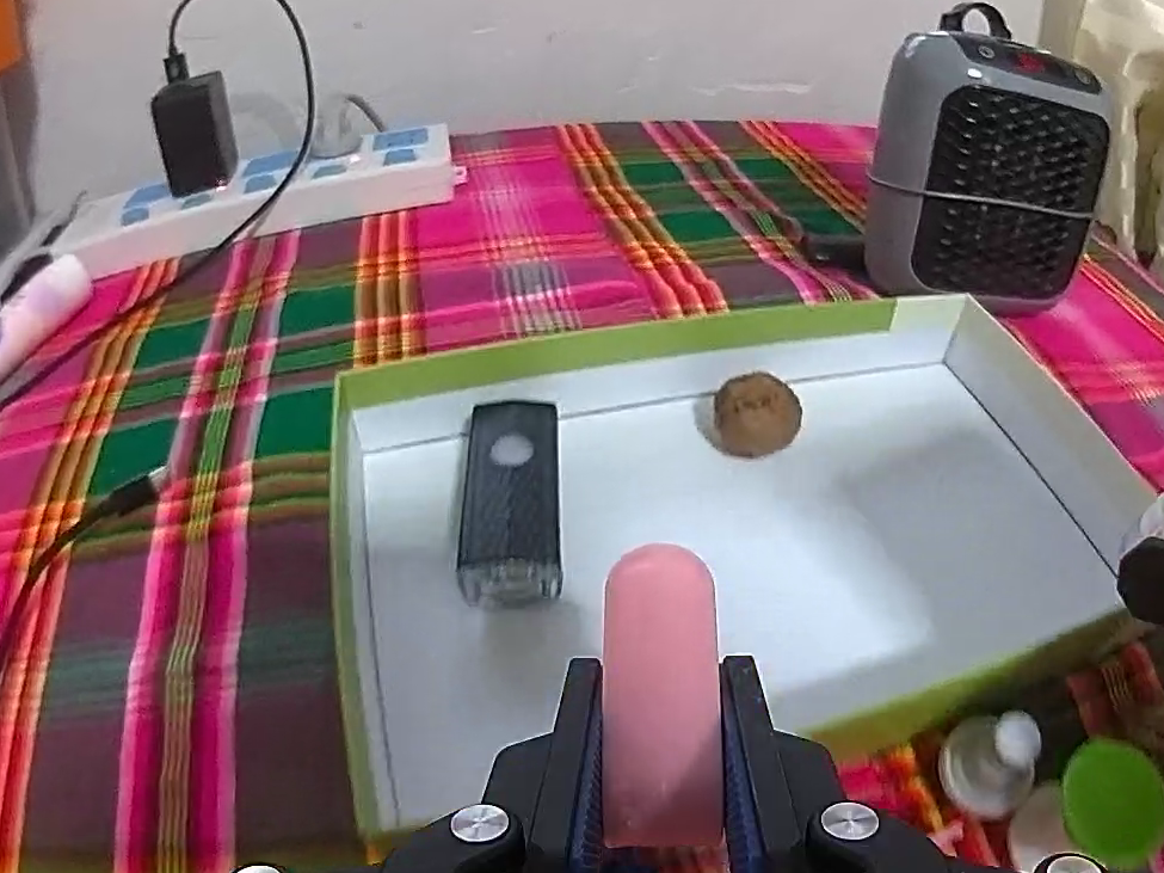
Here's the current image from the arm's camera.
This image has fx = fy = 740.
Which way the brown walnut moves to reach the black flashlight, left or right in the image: left.
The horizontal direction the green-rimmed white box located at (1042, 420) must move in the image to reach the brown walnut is left.
